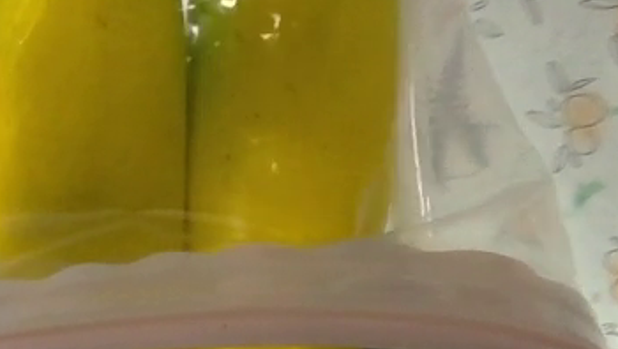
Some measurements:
Which has the larger distance to the camera, pixel (489, 189) or pixel (327, 27)? pixel (489, 189)
Which has the larger distance to the camera, pixel (46, 200) or pixel (491, 30)? pixel (491, 30)
How far off is pixel (46, 96) from whoever took this picture? ~97 millimetres
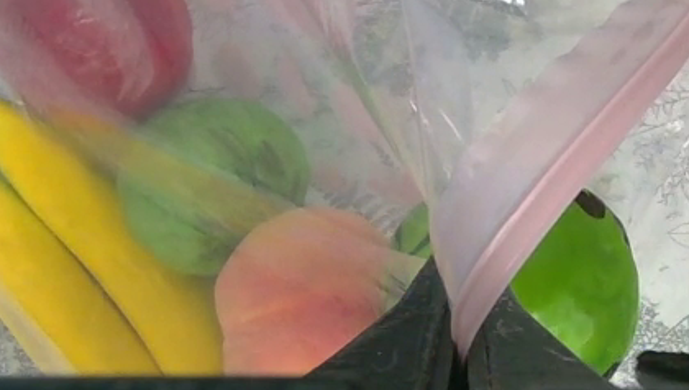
Which has the larger distance to the camera, pixel (261, 235) or pixel (248, 90)? pixel (248, 90)
Which has the larger distance to the camera, pixel (132, 27) or pixel (663, 240)? pixel (663, 240)
How far off is pixel (391, 190) from whoever took this picture? ~313 millimetres
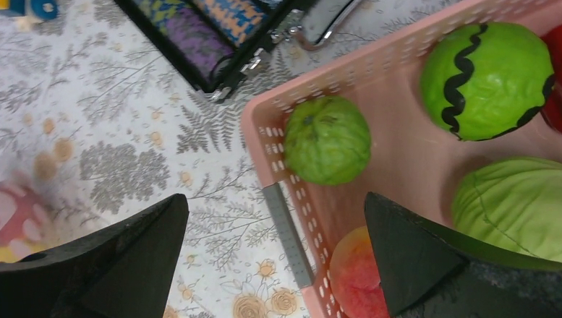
Which has the larger distance to the camera, pixel (90, 121) or pixel (411, 217)? pixel (90, 121)
Which has the larger distance to the camera, pixel (140, 193) or pixel (487, 307)? pixel (140, 193)
How far off is pixel (226, 157) from whoever took this picture? ~334 millimetres
